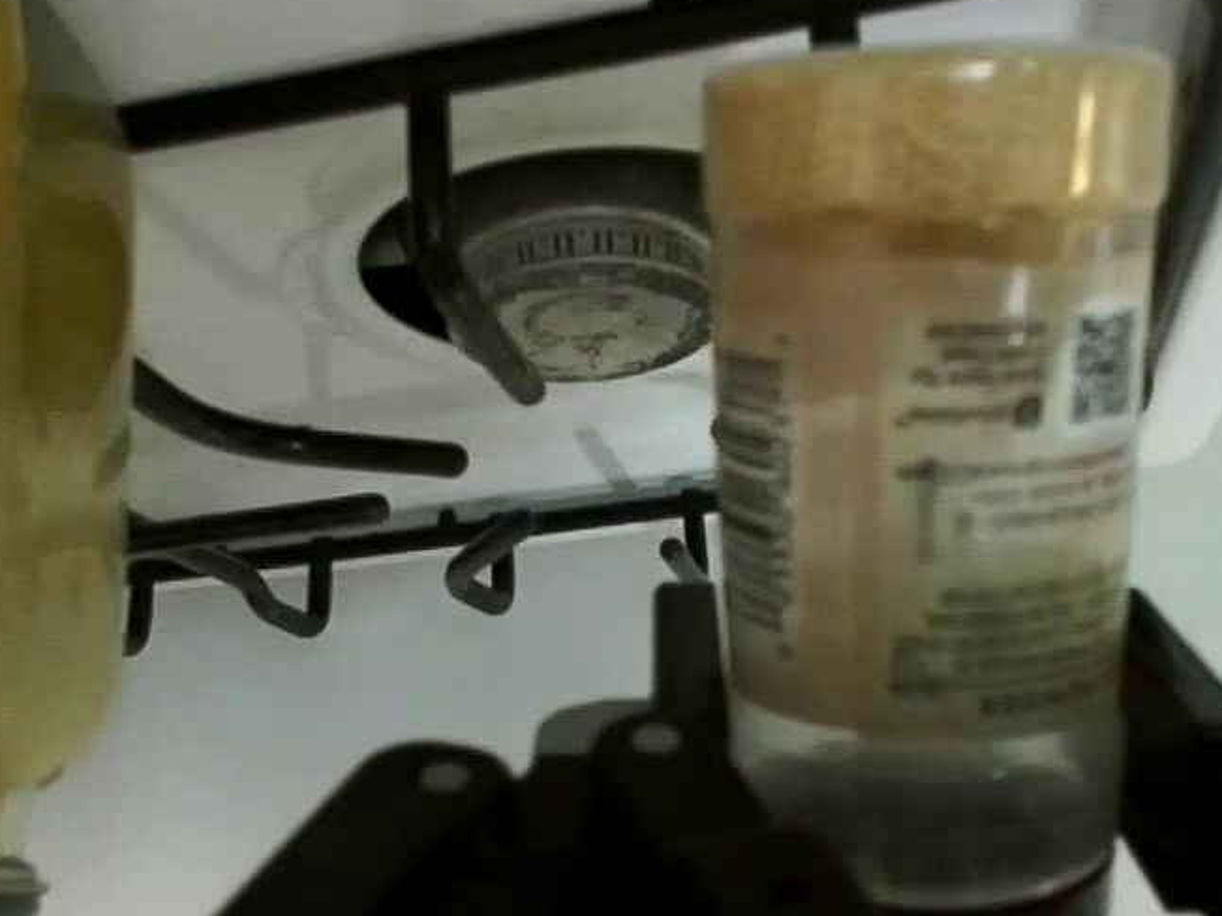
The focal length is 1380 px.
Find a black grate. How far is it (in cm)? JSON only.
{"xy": [633, 32], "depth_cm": 17.8}
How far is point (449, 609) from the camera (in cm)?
47.3
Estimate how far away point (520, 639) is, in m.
0.465
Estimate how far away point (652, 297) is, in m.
0.280
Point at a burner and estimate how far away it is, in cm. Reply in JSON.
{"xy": [595, 293], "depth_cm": 28.0}
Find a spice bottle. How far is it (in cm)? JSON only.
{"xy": [933, 472], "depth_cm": 12.2}
